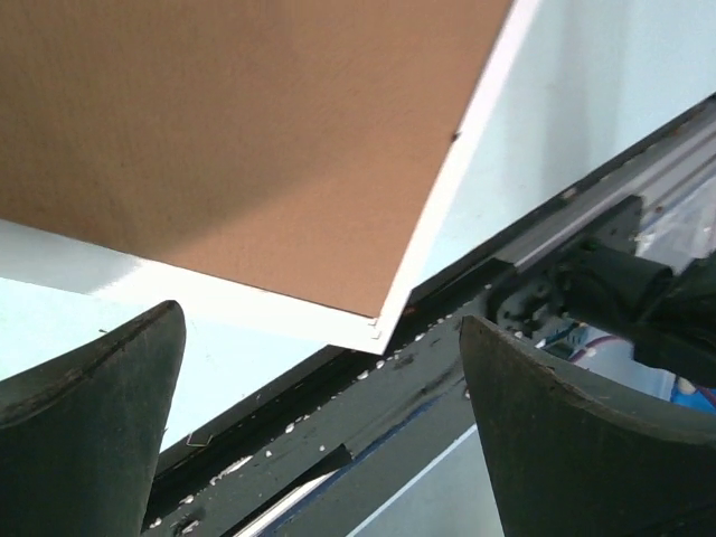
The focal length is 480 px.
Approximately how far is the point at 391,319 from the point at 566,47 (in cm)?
21.4

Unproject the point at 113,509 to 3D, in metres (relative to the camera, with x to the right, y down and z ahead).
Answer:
(-0.052, 0.052, 0.098)

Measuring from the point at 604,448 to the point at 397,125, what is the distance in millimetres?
180

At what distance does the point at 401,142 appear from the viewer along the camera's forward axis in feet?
0.759

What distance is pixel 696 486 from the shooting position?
0.192 feet

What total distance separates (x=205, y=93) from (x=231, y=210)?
45 mm

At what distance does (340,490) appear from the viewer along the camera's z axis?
0.313 metres

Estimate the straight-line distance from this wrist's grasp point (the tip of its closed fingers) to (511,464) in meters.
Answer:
0.066

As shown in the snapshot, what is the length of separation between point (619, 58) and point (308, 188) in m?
0.285

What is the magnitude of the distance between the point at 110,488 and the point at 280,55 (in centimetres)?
15.6

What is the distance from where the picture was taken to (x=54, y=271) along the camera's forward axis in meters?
0.156

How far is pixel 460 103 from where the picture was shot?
0.244 meters

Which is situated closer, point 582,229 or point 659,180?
point 582,229

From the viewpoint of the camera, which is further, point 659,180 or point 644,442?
point 659,180

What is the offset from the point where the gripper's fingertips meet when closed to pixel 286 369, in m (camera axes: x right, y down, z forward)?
(-0.026, 0.035, 0.104)

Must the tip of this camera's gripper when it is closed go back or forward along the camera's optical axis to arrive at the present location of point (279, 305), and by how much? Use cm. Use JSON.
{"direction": "forward", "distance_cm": 6.9}

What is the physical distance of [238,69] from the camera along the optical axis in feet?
0.570

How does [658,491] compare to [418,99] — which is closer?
[658,491]

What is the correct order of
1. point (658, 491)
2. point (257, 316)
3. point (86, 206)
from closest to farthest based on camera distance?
point (658, 491) → point (86, 206) → point (257, 316)

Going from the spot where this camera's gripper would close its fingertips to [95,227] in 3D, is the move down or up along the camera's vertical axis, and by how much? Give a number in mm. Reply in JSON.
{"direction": "up", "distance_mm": 32}

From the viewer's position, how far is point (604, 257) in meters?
0.373

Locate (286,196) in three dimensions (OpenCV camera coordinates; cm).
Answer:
(-3.1, -3.1, 20.4)

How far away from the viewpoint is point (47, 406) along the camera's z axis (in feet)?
0.247

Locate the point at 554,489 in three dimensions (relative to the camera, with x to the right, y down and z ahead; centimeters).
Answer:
(3.7, 4.1, 9.2)

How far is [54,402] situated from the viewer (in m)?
0.078

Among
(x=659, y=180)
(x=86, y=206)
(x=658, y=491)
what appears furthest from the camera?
(x=659, y=180)

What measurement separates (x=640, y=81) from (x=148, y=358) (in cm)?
42.2
